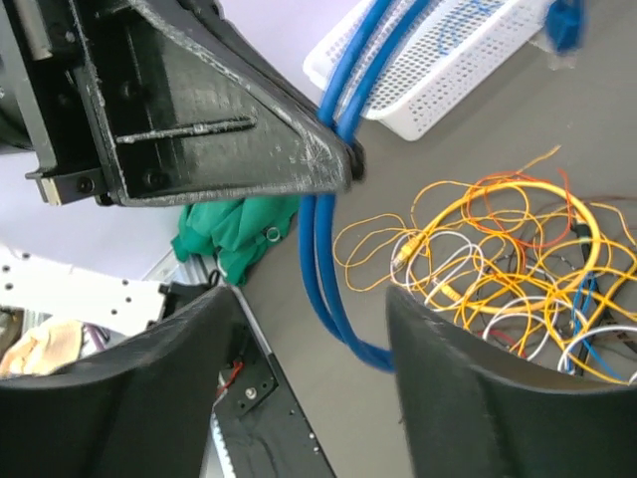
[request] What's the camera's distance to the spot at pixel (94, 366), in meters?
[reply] 0.075
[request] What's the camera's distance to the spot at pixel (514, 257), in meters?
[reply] 0.413
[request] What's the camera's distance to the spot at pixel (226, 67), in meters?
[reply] 0.118
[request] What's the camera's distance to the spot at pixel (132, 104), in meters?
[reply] 0.135
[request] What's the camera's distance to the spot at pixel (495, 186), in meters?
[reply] 0.456
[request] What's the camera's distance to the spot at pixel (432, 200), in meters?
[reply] 0.506
